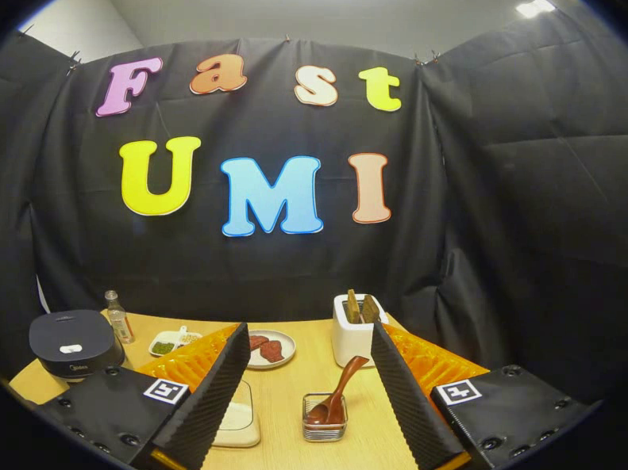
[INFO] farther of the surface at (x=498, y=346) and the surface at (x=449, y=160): The surface at (x=449, y=160)
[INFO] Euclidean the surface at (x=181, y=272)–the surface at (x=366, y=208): 75.0 centimeters
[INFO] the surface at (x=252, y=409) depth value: 41.3 centimeters
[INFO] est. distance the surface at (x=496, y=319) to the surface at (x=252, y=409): 89.2 centimeters
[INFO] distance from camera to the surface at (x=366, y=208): 96.9 centimeters
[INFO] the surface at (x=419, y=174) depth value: 100.8 centimeters
